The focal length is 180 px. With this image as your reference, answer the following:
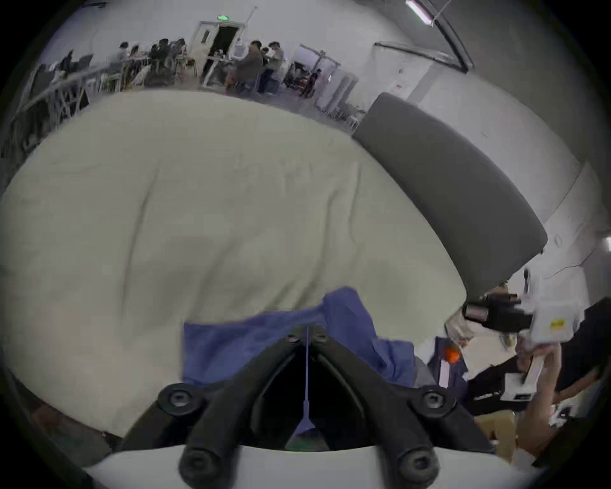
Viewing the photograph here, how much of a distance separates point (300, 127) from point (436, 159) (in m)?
0.764

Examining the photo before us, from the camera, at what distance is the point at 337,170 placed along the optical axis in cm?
63.4

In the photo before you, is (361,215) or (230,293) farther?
(361,215)

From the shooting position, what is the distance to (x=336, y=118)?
17.637ft

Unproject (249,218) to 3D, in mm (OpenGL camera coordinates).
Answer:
(-102, 48, -319)

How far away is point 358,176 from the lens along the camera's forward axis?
684mm

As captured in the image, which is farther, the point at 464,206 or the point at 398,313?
the point at 464,206

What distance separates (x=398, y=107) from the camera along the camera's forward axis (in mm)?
898

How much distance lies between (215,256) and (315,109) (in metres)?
6.501

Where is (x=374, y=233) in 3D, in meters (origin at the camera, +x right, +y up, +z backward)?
(0.186, 0.032, -0.467)

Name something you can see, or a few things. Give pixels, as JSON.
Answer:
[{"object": "shirt", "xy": [232, 343]}]

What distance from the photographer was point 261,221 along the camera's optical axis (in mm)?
327

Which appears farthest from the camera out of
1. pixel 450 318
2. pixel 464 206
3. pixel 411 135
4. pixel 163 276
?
pixel 411 135

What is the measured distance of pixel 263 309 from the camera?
0.749 ft

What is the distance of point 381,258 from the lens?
0.411 metres

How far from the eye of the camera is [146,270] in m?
0.184

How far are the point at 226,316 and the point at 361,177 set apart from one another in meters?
0.698

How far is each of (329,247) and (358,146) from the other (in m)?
1.082
